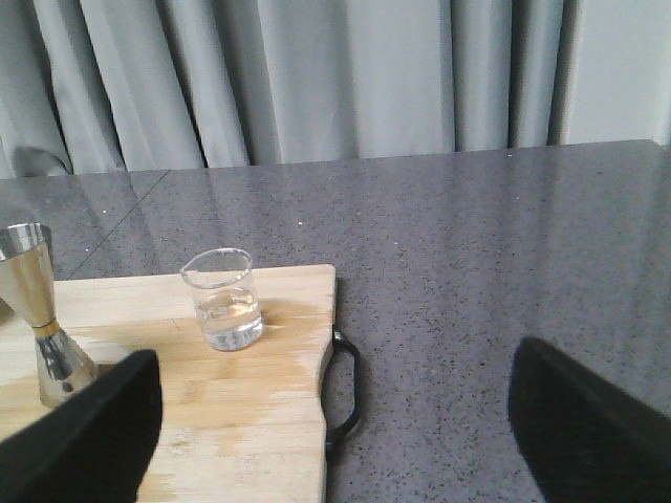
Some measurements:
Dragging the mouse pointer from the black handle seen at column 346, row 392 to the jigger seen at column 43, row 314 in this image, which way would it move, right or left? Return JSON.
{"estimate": "left"}
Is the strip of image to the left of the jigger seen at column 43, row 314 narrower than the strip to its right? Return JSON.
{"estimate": "yes"}
